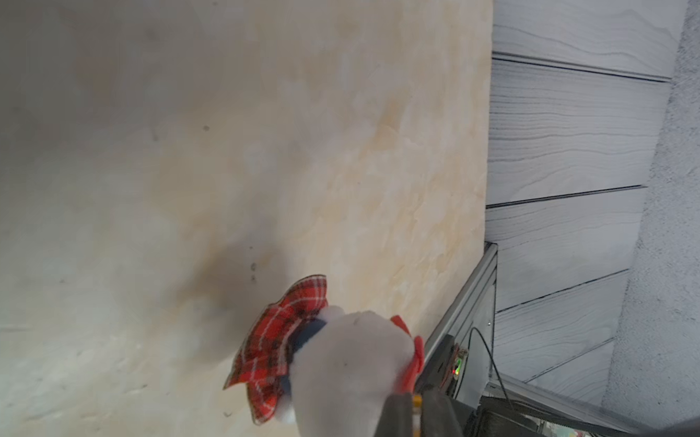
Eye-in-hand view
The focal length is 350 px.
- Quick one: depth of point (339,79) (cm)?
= 21.6
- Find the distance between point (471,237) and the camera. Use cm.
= 48.9
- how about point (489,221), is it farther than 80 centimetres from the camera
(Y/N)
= N
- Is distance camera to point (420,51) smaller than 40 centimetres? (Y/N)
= Y
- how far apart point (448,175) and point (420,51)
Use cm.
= 14.0
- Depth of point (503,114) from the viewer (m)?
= 0.481
